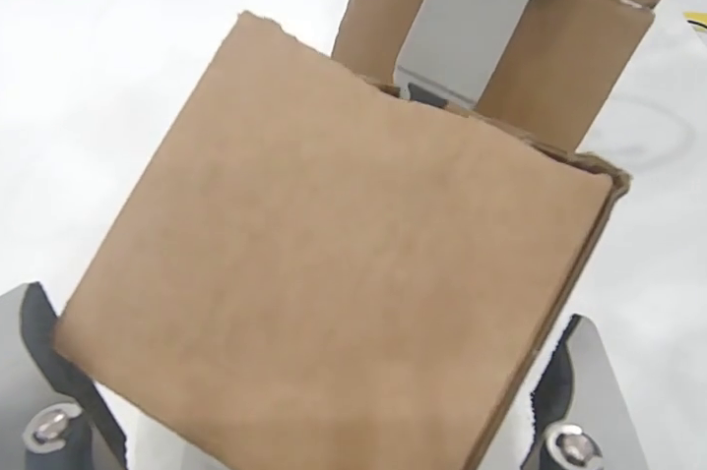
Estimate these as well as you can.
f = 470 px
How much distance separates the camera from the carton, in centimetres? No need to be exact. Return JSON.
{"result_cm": 10}
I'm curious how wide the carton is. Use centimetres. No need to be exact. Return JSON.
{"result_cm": 9}
